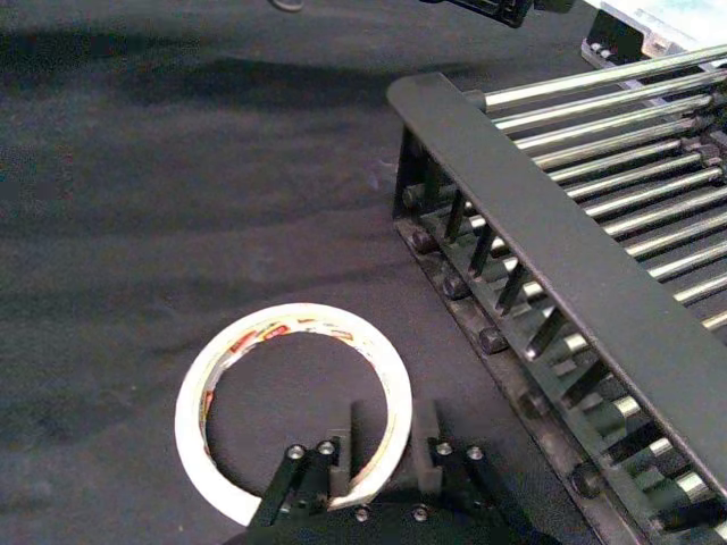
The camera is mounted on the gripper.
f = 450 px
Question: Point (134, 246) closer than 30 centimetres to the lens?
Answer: Yes

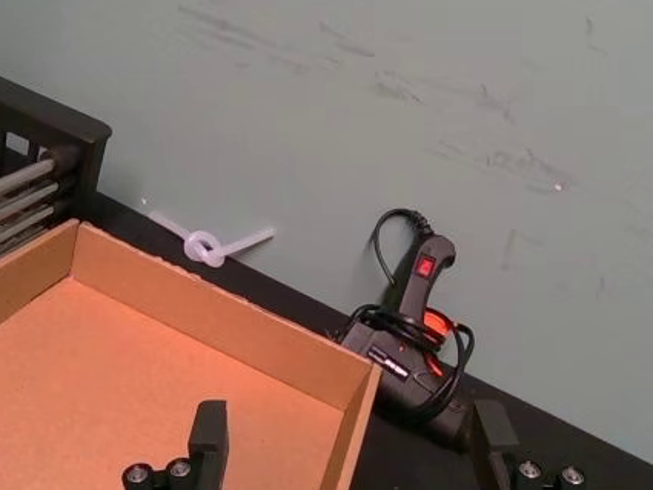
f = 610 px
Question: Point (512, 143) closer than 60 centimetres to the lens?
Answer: Yes

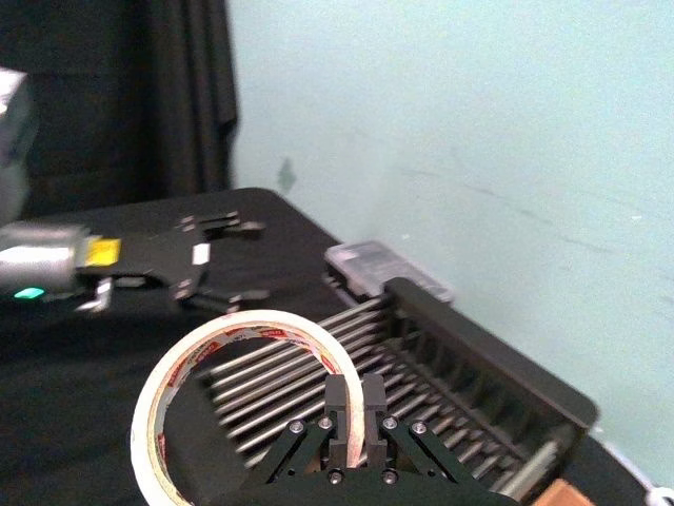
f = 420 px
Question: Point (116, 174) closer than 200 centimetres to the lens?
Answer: Yes

